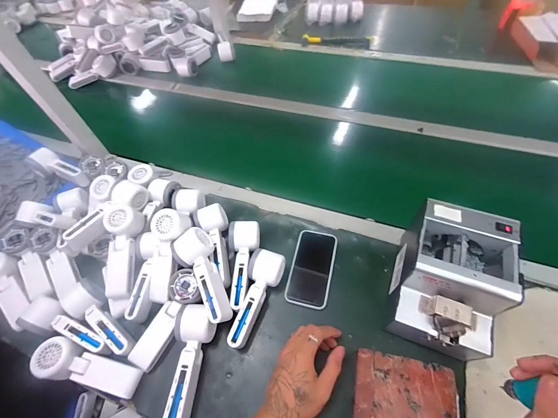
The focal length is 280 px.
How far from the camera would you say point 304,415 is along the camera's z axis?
0.363m

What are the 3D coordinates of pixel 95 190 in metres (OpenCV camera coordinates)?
(-0.370, -0.036, 0.565)

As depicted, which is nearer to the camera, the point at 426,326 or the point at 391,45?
the point at 426,326

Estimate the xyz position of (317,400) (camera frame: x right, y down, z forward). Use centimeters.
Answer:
(5.2, 25.5, 37.3)

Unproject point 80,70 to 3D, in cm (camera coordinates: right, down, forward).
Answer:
(-66.5, -46.4, 93.8)

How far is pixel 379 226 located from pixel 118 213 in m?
0.493

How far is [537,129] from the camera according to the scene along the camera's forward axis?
1.401 meters

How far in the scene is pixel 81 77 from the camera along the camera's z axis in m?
0.917

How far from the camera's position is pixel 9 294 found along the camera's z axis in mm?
498

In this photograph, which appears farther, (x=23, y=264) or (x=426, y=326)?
(x=23, y=264)

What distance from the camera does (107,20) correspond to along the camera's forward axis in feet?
3.257

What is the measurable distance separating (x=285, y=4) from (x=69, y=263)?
121.3 centimetres

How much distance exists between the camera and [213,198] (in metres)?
0.621

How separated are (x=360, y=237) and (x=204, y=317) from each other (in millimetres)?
317

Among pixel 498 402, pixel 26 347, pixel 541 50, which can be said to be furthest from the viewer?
pixel 541 50

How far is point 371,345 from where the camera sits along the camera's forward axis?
1.442 ft

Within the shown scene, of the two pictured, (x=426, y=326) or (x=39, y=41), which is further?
(x=39, y=41)

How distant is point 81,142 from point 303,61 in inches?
30.28

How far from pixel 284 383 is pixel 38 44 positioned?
1752 mm

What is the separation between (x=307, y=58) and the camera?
1018 mm

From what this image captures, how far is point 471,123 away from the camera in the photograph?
162.2 cm

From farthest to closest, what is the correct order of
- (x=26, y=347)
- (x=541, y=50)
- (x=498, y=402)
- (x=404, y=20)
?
(x=404, y=20), (x=541, y=50), (x=26, y=347), (x=498, y=402)

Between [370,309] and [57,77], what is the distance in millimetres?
1189
